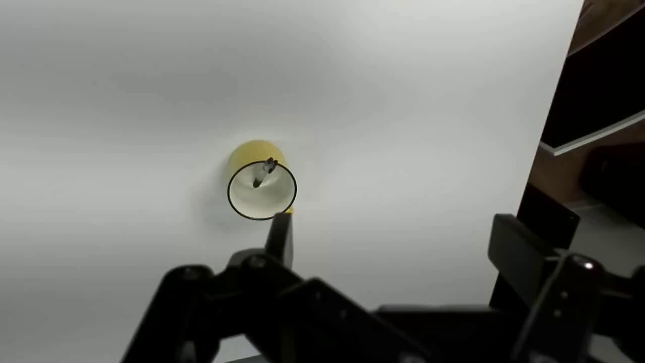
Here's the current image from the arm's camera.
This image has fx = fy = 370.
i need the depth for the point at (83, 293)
Approximately 62.7 centimeters
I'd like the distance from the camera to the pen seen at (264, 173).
Approximately 51.2 centimeters
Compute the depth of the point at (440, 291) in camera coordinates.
Approximately 84.9 centimeters
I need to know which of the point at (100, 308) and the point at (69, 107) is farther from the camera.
The point at (100, 308)
